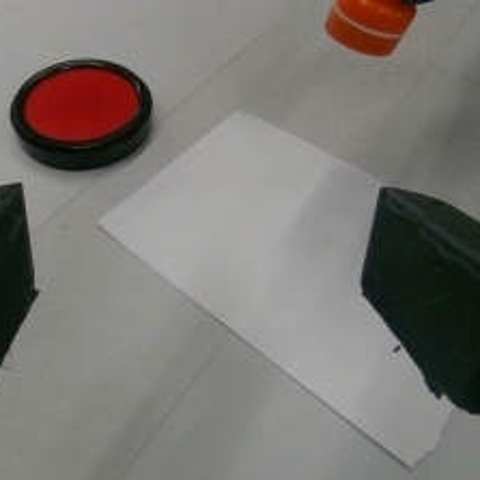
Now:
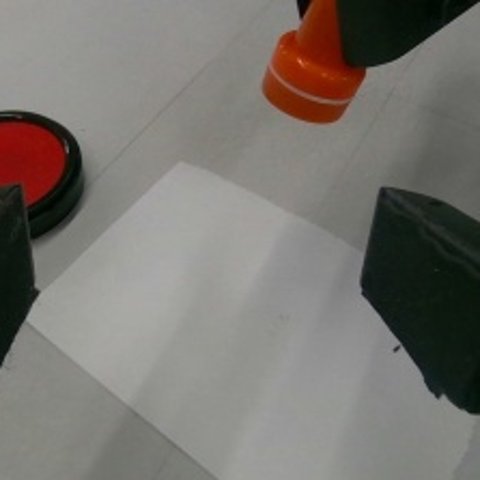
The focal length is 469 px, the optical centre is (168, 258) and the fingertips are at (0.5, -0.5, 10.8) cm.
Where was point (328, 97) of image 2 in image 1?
[383, 31]
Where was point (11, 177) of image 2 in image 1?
[89, 117]
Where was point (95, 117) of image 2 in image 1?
[165, 70]
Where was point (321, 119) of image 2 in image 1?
[375, 51]
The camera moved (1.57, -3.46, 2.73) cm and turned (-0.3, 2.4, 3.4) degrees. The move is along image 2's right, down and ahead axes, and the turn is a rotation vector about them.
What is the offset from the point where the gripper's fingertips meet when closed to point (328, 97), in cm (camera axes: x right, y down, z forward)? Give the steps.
In image 1: (383, 31)
Lens distortion: small
Without the rotation = (383, 31) rotated by (0.3, -2.4, -3.4) degrees = (347, 20)
Disparity in y = 20 - 97 = -77 px
Pixels from centre = 20 - 258 = -238 px
Depth = (focal length · move down - pixels from centre · move ahead) / disparity = (469 · (-3.46) - (-238) · 2.73) / (-77) = (-1622.74 - (-649.74)) / (-77) = -973 / (-77) = 12.6 cm
Right of the camera = (x - centre x) · depth / focal length = (328 - 168) · 12.6 / 469 = 4.3 cm
Down from the camera = (y - centre y) · depth / focal length = (97 - 258) · 12.6 / 469 = -4.3 cm
Offset = (right, down, depth) - fingertips = (4.3, -4.3, 12.6) - (0.5, -0.5, 10.8) = (3.8, -3.8, 1.8) cm
Between the fingers? no
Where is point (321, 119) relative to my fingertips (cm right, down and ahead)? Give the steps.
In image 1: (375, 51)
Lens distortion: small
Without the rotation = (375, 51) rotated by (0.3, -2.4, -3.4) degrees = (340, 40)
Disparity in y = 40 - 119 = -79 px
Pixels from centre = 40 - 258 = -218 px
Depth = (focal length · move down - pixels from centre · move ahead) / disparity = (469 · (-3.46) - (-218) · 2.73) / (-79) = (-1622.74 - (-595.14)) / (-79) = -1027.6 / (-79) = 13.0 cm
Right of the camera = (x - centre x) · depth / focal length = (321 - 168) · 13.0 / 469 = 4.2 cm
Down from the camera = (y - centre y) · depth / focal length = (119 - 258) · 13.0 / 469 = -3.9 cm
Offset = (right, down, depth) - fingertips = (4.2, -3.9, 13.0) - (0.5, -0.5, 10.8) = (3.7, -3.4, 2.2) cm
Between the fingers? no
